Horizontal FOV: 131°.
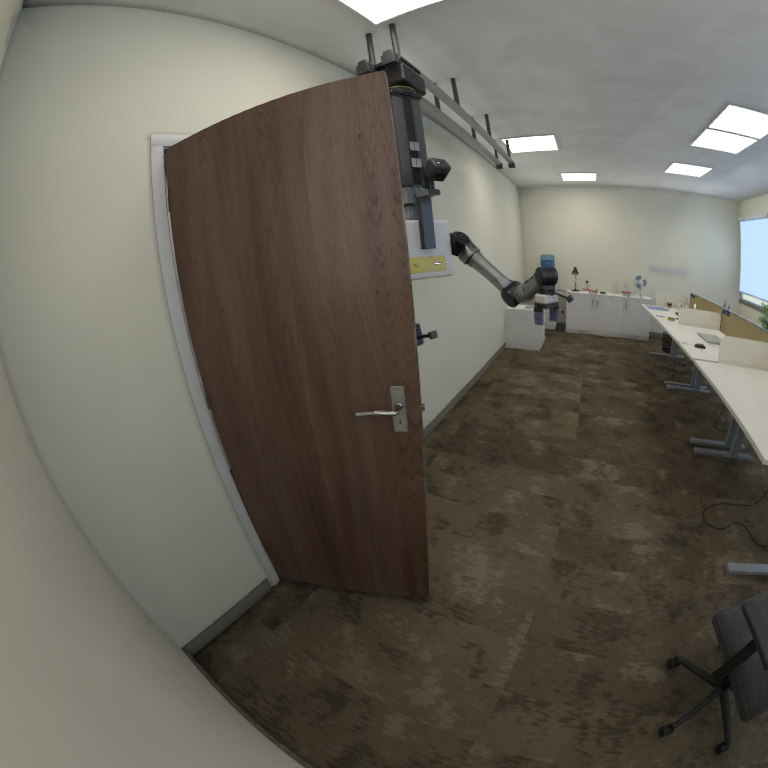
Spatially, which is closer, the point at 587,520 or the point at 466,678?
the point at 466,678

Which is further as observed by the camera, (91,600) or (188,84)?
(188,84)

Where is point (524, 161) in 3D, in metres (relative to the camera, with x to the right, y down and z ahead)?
(1.859, -2.944, 3.492)

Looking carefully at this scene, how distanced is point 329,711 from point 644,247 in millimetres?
6954

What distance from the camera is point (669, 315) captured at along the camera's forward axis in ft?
10.055

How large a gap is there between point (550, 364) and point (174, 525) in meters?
4.250

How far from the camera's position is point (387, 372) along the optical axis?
95.3cm

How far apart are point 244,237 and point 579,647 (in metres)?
1.968

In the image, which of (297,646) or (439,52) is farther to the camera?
(439,52)

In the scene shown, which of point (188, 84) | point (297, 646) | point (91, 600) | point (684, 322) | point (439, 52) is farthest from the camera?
point (684, 322)

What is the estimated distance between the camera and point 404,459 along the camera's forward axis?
1.056 m

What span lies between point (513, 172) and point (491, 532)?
4.906m

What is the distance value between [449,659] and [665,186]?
6.600 m

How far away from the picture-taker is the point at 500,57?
3.983 feet

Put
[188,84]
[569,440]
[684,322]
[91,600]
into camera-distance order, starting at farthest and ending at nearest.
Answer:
[684,322]
[569,440]
[188,84]
[91,600]

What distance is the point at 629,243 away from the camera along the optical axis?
445.0 cm

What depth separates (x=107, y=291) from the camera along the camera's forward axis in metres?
0.759

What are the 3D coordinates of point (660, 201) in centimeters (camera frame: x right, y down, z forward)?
(479.5, -316.5, 379.5)

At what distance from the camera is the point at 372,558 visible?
128.6 cm

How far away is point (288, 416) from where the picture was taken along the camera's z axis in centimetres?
108.1

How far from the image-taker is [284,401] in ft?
3.482

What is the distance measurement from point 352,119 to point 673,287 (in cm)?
639.6

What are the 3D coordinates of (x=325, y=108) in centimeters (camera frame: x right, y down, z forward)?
(-16.0, -75.2, 69.0)
